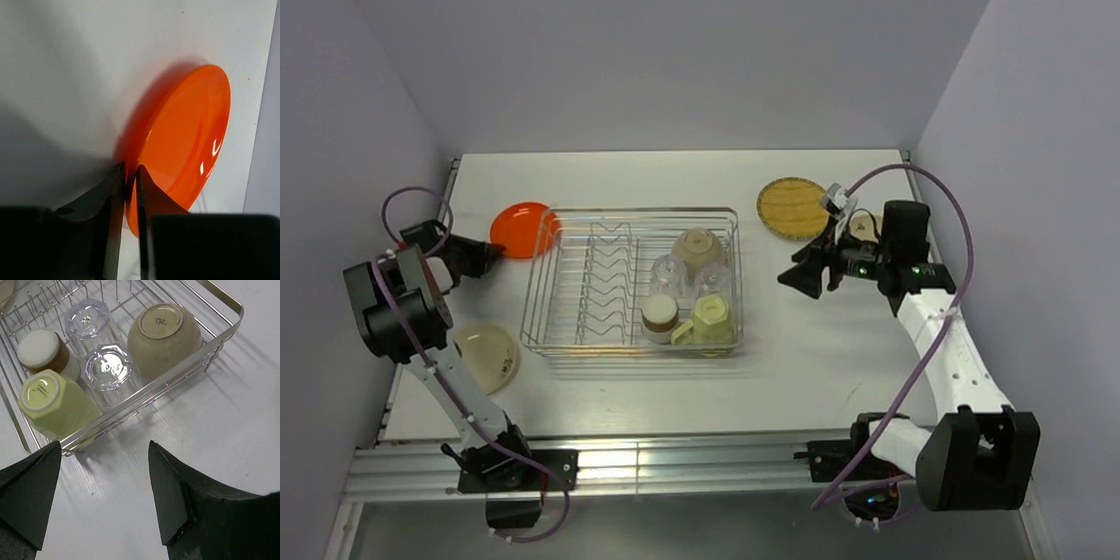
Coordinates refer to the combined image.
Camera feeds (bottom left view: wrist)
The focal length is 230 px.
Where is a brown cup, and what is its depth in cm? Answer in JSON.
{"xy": [43, 351], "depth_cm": 31.6}
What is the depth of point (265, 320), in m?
0.36
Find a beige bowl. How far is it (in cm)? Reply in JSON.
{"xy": [164, 339], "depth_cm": 30.0}
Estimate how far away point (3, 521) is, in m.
0.07
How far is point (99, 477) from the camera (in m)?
0.35
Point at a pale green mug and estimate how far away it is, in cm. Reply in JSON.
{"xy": [54, 402], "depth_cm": 25.3}
